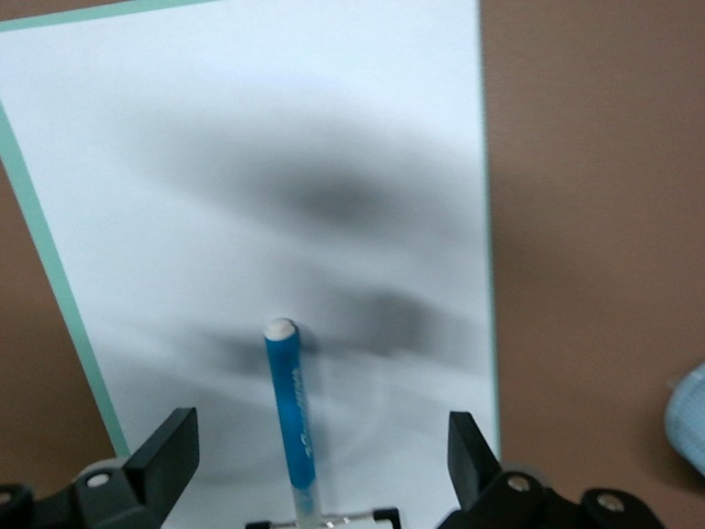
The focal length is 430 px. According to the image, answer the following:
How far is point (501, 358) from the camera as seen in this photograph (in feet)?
0.75

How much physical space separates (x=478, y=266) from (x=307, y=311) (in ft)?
0.29

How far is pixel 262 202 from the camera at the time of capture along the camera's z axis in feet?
0.67

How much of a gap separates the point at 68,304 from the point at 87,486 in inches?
5.87

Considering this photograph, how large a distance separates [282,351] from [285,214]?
0.07 m

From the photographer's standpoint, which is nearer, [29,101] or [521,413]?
[29,101]

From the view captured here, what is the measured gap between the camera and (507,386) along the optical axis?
0.23 m

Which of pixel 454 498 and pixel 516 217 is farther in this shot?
pixel 454 498

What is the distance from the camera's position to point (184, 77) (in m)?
0.19

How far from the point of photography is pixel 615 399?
0.24 m

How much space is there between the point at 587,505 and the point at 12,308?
0.27 metres

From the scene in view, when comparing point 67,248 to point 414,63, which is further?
point 67,248

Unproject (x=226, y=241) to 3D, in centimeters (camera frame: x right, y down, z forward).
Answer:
(-6.3, -1.2, 20.9)

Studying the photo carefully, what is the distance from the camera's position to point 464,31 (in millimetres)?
180

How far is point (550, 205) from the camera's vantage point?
20.4 cm

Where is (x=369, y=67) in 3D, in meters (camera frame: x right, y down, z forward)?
(0.006, -0.087, 0.185)

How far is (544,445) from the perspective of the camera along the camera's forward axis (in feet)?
0.81

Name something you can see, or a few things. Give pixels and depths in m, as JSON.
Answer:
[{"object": "blue marker", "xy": [288, 409], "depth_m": 0.221}]
